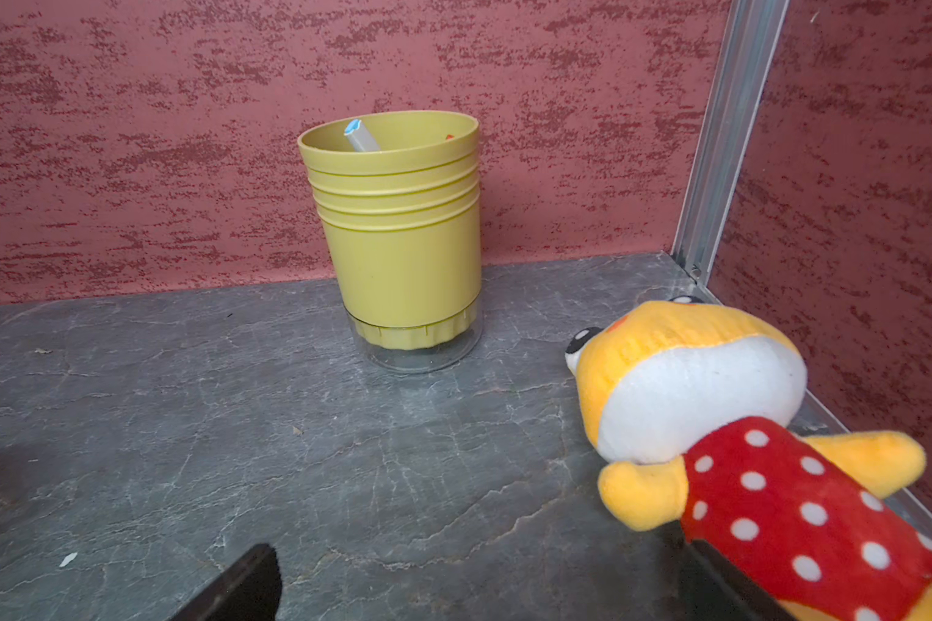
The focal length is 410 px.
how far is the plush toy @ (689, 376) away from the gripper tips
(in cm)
14.5
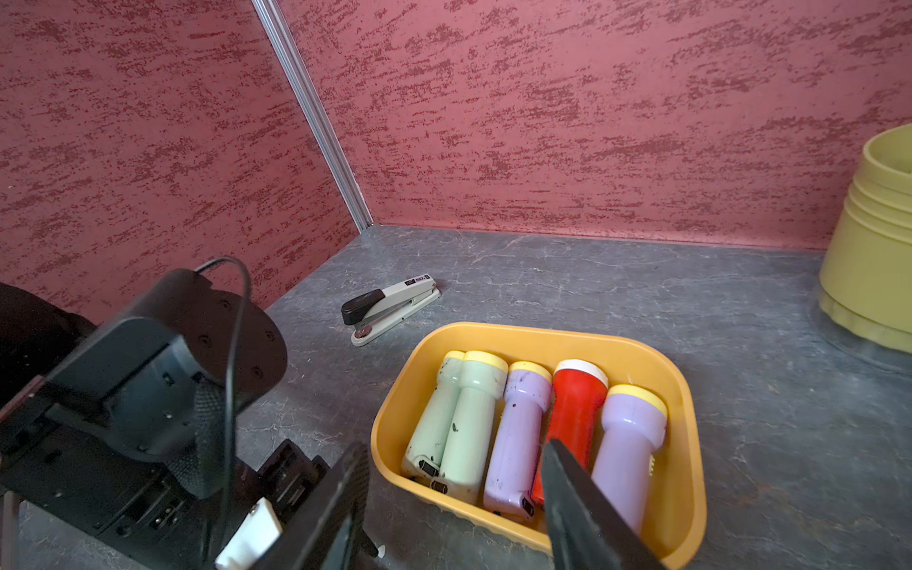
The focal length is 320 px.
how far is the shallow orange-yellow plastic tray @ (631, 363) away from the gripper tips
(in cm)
24.7
